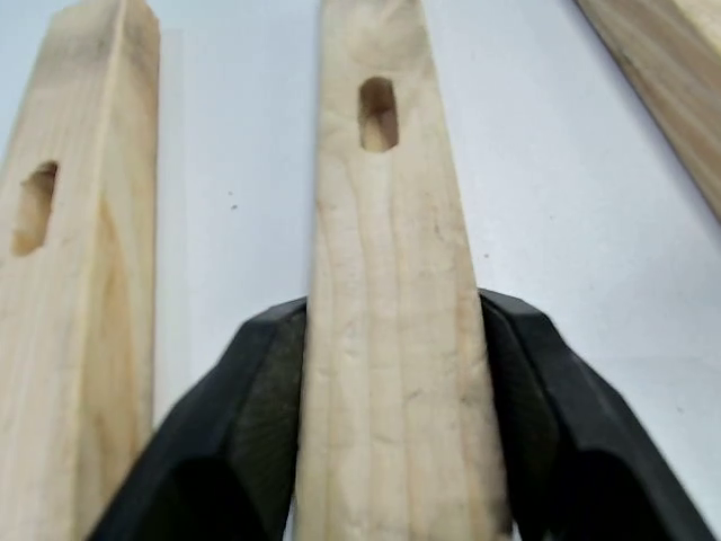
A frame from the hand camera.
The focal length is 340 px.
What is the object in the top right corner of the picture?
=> Part of a piece of wood
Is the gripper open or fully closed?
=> It is partly open, with its fingers on either side of a piece of wood.
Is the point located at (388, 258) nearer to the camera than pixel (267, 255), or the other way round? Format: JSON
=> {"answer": "point located at (388, 258)"}
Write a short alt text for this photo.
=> Gripper around a slotted wooden bar
